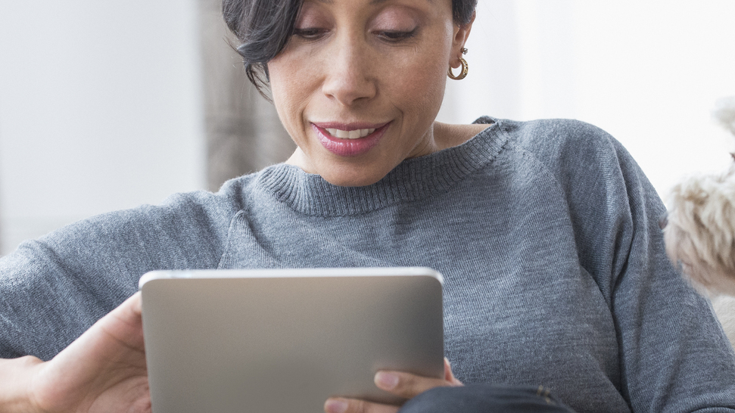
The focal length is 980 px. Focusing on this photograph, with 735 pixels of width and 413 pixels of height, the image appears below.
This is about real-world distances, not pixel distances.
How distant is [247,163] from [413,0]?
1.69 meters

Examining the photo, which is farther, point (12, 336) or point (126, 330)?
point (12, 336)

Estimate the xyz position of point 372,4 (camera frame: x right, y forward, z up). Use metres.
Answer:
(0.01, 1.13, 0.23)

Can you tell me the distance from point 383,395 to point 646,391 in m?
0.39

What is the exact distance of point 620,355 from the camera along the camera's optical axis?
115 centimetres

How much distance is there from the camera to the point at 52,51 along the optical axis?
2.91 metres

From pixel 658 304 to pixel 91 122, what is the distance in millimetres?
2140

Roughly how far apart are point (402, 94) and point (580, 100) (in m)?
1.65

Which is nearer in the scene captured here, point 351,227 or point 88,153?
point 351,227

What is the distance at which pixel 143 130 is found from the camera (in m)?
2.90

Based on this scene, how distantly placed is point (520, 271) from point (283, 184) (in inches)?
14.1

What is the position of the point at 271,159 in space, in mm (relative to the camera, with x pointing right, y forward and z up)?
(-262, 2777, 133)

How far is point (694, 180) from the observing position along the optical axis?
3.20 ft

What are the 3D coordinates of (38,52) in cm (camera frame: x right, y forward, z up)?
(-93, 291, 44)

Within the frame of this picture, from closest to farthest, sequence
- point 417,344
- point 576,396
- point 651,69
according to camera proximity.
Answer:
point 417,344 < point 576,396 < point 651,69

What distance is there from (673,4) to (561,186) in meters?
1.63

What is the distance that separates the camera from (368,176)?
48.2 inches

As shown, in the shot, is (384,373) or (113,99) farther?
(113,99)

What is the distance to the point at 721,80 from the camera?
263 centimetres

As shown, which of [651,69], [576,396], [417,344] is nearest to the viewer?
[417,344]

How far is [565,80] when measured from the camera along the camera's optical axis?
2717mm

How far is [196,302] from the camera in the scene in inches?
34.8

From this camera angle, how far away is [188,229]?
130 cm
